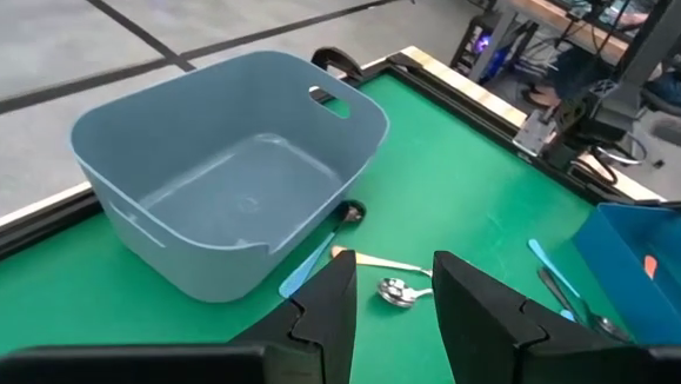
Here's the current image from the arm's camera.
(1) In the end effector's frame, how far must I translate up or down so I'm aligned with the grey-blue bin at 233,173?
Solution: 6.7 cm down
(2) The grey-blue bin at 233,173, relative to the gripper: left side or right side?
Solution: left
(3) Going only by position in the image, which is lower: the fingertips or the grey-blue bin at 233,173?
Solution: the fingertips
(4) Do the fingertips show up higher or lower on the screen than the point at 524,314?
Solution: higher
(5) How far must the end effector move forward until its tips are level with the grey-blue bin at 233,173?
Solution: 33.5 cm
